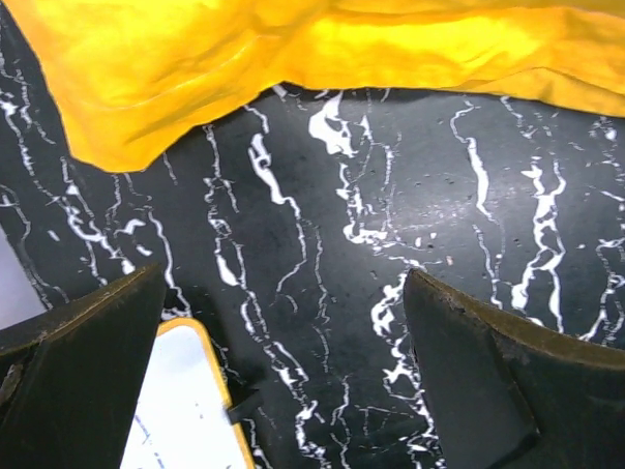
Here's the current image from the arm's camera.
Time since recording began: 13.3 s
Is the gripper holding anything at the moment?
No, the gripper's fingers are apart with nothing held between them.
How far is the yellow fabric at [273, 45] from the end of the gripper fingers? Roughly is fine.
12 centimeters.
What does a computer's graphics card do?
It processes and produces the images that are shown on the screen.
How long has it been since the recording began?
13.3 seconds
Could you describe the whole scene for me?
Two dark gripper fingers reach in from the lower corners over a black surface with white marble-like veins. A bright yellow cloth lies across the top, and a white panel with a yellow-orange edge sits at the lower left.
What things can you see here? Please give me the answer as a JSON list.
["yellow fabric", "black surface with white marble-like veins", "white panel with a yellow-orange edge", "two dark gripper fingers", "pale grey object at the left edge"]
